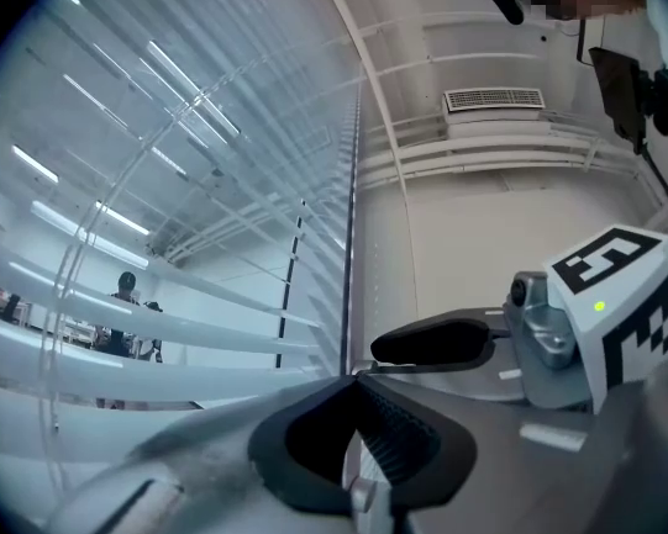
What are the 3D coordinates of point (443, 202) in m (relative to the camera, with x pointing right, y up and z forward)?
(1.165, 0.709, 1.757)

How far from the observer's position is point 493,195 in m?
1.53

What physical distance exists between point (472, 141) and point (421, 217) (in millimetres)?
891

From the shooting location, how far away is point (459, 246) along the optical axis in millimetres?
1490

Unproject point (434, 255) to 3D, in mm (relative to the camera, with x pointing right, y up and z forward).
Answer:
(912, 110, 1563)

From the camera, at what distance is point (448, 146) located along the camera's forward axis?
4.405 feet

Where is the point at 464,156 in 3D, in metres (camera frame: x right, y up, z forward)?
(1.204, 1.075, 1.376)

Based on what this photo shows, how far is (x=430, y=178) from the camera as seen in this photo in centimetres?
196.8

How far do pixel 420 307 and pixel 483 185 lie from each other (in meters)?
1.59

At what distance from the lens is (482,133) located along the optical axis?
119.6 cm

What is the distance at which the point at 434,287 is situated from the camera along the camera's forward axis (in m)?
1.44

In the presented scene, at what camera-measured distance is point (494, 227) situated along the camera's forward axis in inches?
55.17

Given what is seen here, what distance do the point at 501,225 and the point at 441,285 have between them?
35.58 inches

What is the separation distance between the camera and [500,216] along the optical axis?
1410mm

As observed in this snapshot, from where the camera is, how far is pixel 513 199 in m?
1.40
